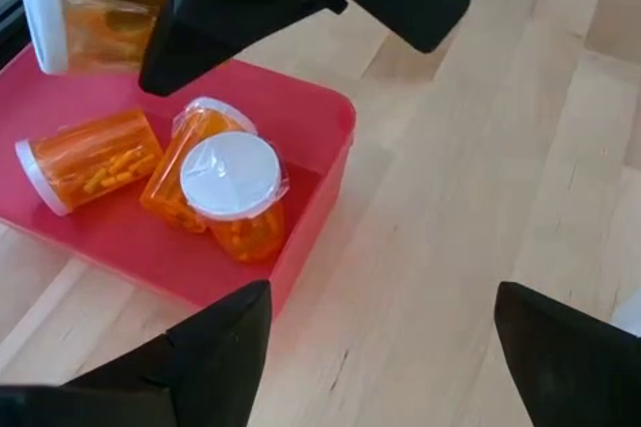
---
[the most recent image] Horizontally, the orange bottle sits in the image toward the left.
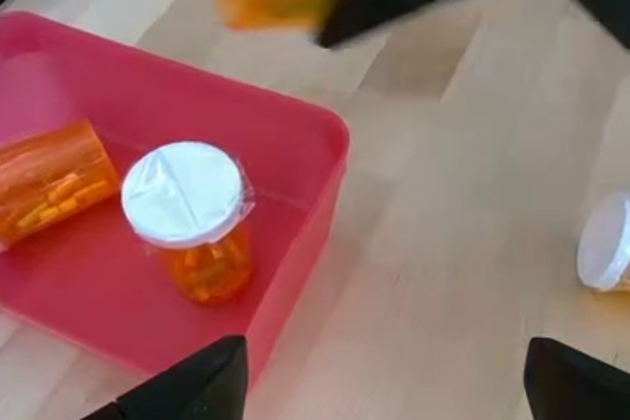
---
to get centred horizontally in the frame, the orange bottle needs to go right.
